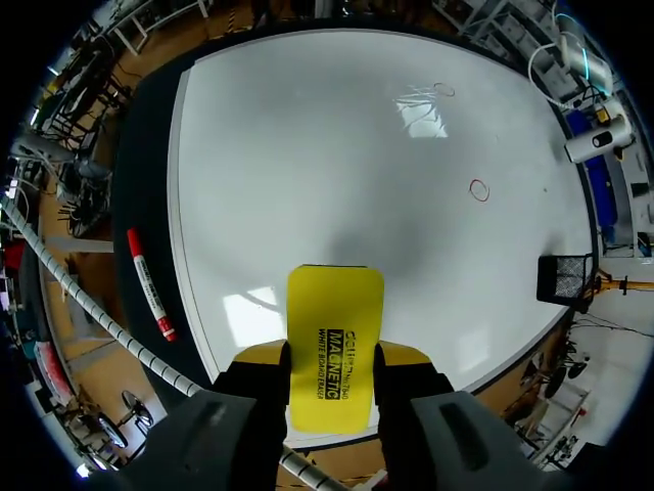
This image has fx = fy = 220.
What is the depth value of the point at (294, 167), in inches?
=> approx. 7.8 inches
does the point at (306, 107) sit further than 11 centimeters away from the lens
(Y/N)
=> Y
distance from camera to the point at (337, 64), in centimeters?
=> approx. 20.6 centimeters
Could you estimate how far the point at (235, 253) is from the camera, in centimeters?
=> approx. 19.1 centimeters
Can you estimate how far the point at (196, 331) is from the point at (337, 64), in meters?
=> approx. 0.366 meters
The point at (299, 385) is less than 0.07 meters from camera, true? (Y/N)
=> N
